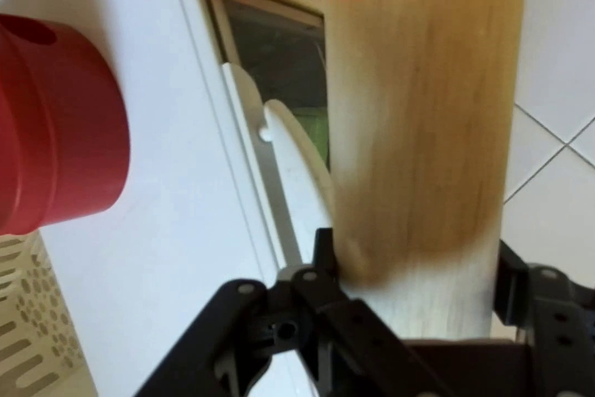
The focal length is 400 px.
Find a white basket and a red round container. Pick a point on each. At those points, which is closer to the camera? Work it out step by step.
White basket: at (31, 363), depth ≈ 71.3 cm
Red round container: at (53, 138), depth ≈ 20.6 cm
Comparison: 20.6 < 71.3
Closer: red round container
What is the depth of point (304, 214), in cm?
19.9
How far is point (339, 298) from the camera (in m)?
0.111
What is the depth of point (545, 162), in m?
0.325
